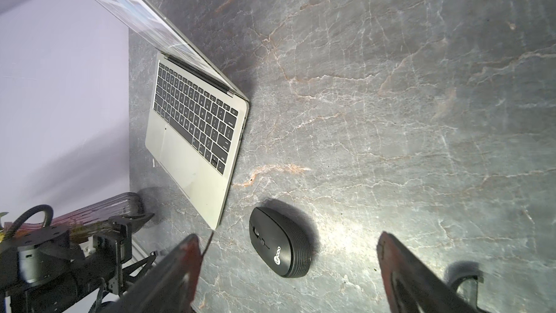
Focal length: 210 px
The fingertips lie closer to one of the black mouse and the laptop: the black mouse.
